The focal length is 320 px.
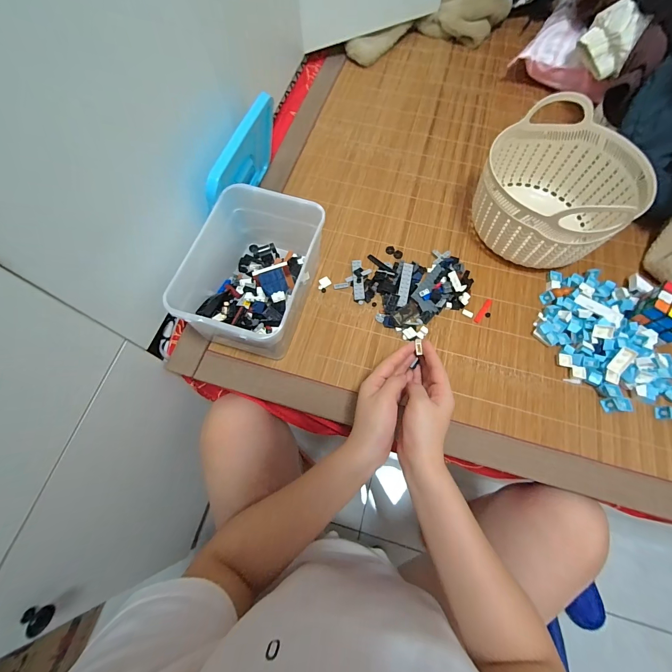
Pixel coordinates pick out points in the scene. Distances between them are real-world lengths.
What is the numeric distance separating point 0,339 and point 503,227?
610 millimetres

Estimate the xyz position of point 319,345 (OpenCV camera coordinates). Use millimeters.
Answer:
(-25, 15, 489)

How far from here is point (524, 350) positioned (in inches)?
18.76

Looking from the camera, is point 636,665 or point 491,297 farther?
point 636,665

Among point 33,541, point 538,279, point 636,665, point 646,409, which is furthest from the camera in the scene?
point 636,665

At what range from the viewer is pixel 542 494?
0.427 metres

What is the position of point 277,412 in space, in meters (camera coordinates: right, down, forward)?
(-0.089, 0.116, 0.487)

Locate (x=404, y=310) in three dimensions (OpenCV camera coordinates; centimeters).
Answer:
(10.8, -4.0, 49.8)

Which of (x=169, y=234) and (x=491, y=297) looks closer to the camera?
(x=169, y=234)

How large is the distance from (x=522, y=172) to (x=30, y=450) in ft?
2.680

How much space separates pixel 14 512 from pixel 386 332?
0.469 m

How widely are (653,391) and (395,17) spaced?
94.7 cm

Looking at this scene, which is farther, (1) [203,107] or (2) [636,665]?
(2) [636,665]

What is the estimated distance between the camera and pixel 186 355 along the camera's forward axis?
0.480m

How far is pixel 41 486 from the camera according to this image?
33.9cm

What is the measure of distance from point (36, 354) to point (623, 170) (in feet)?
2.670

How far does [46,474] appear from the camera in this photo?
341 mm

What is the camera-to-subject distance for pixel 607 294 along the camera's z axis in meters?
0.503

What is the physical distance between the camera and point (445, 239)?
0.562 metres

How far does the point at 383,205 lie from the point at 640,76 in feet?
1.478

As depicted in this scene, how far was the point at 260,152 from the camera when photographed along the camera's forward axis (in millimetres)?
560

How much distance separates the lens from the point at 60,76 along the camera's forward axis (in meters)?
0.316

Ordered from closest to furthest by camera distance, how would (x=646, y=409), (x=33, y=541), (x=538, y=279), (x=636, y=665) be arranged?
1. (x=33, y=541)
2. (x=646, y=409)
3. (x=538, y=279)
4. (x=636, y=665)
